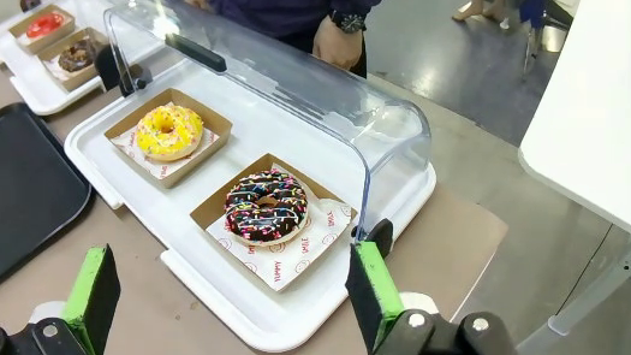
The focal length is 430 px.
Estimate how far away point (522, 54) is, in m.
2.113
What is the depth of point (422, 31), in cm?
232.8
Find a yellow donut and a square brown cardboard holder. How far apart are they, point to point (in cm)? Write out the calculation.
Yellow donut: at (170, 131), depth ≈ 60.4 cm
Square brown cardboard holder: at (215, 120), depth ≈ 60.4 cm
Difference across the image ≈ 6.7 cm
Depth difference = 60.4 - 60.4 = 0.0 cm
Straight-line distance = sqrt(difference across the image^2 + depth difference^2) = sqrt(6.7^2 + 0.0^2) = 6.7 cm
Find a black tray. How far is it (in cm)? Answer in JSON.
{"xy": [1, 191], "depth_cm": 57.6}
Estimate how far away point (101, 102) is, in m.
0.710
